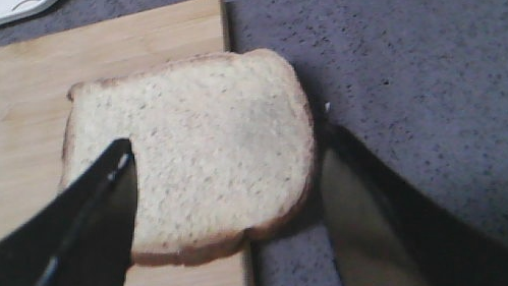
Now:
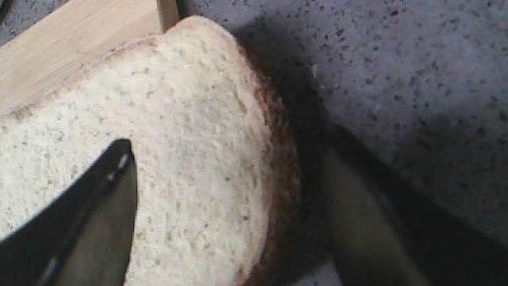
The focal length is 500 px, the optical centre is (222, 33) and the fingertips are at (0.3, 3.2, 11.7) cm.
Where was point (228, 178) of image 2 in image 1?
[279, 153]
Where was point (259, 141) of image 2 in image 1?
[303, 135]
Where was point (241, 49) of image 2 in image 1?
[298, 78]
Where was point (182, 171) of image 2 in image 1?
[245, 144]
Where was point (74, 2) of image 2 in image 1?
[148, 13]
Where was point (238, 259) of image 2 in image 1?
[281, 201]
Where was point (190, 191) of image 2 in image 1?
[250, 157]
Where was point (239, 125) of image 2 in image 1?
[290, 123]
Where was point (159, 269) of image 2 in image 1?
[221, 202]
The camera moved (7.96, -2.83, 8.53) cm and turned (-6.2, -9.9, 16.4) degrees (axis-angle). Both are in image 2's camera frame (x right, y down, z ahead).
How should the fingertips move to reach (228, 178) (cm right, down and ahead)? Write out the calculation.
Match in image 1: (279, 153)
Lens distortion: small
Without the rotation = (279, 153) rotated by (6.2, 9.9, -16.4) degrees = (391, 68)
Shift in x = 391 − 228 = 163 px
Pixels from centre = 391 − 222 = 169 px
Depth = (focal length × move right − pixels from centre × move ahead) / shift = (500 × 7.96 − 169 × 8.53) / 163 = (3980 − 1441.57) / 163 = 2538.43 / 163 = 15.6 cm
Right of the camera = (x − centre x) × depth / focal length = (228 − 222) × 15.6 / 500 = 0.2 cm
Down from the camera = (y − centre y) × depth / focal length = (178 − 33) × 15.6 / 500 = 4.5 cm
Offset = (right, down, depth) − fingertips = (0.2, 4.5, 15.6) − (0.3, 3.2, 11.7) = (-0.1, 1.3, 3.9) cm
Between the fingers? no
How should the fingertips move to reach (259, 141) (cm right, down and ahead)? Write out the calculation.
Match in image 1: (303, 135)
Lens distortion: small
Without the rotation = (303, 135) rotated by (6.2, 9.9, -16.4) degrees = (411, 43)
Shift in x = 411 − 259 = 152 px
Pixels from centre = 411 − 222 = 189 px
Depth = (focal length × move right − pixels from centre × move ahead) / shift = (500 × 7.96 − 189 × 8.53) / 152 = (3980 − 1612.17) / 152 = 2367.83 / 152 = 15.6 cm
Right of the camera = (x − centre x) × depth / focal length = (259 − 222) × 15.6 / 500 = 1.2 cm
Down from the camera = (y − centre y) × depth / focal length = (141 − 33) × 15.6 / 500 = 3.4 cm
Offset = (right, down, depth) − fingertips = (1.2, 3.4, 15.6) − (0.3, 3.2, 11.7) = (0.9, 0.2, 3.9) cm
Between the fingers? no
